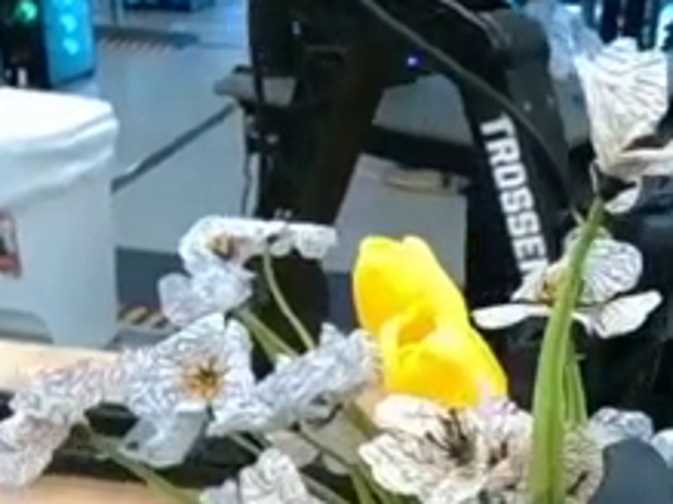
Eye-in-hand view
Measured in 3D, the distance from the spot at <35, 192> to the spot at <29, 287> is 0.8 ft.
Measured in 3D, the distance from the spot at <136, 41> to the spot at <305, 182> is 18.4 ft.
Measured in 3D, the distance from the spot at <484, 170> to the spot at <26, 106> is 8.1 ft.
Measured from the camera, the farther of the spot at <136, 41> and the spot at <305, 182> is the spot at <136, 41>.
